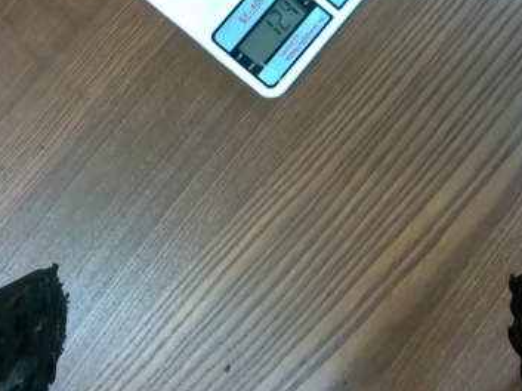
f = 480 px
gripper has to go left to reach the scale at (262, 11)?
yes
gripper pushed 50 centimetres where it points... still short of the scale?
no
